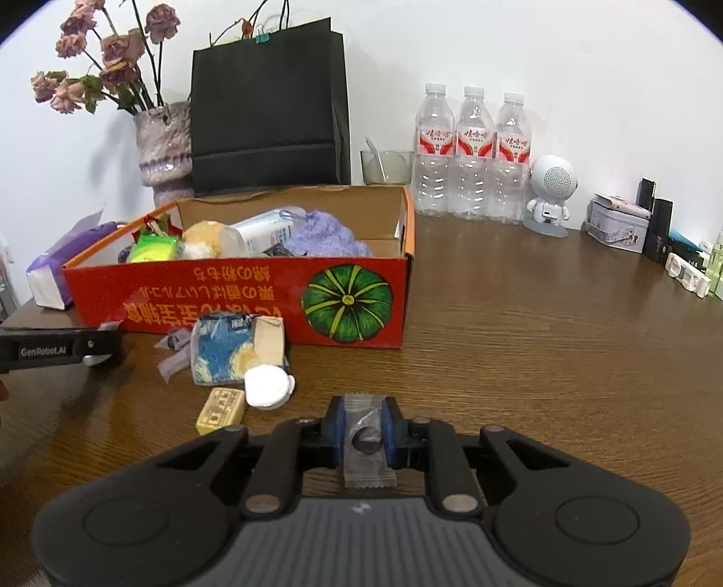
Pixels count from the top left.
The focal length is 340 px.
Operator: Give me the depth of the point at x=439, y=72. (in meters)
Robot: 0.422
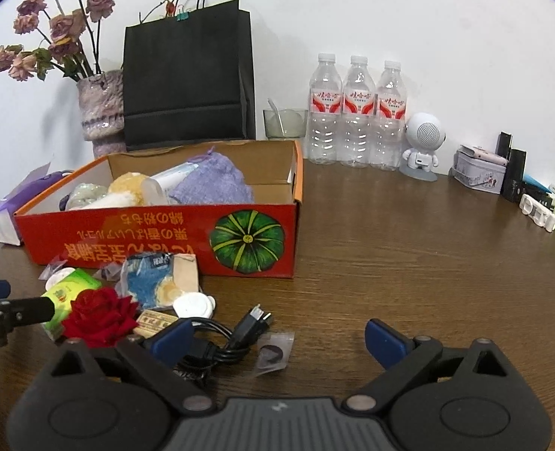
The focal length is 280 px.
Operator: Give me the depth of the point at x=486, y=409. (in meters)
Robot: 0.039
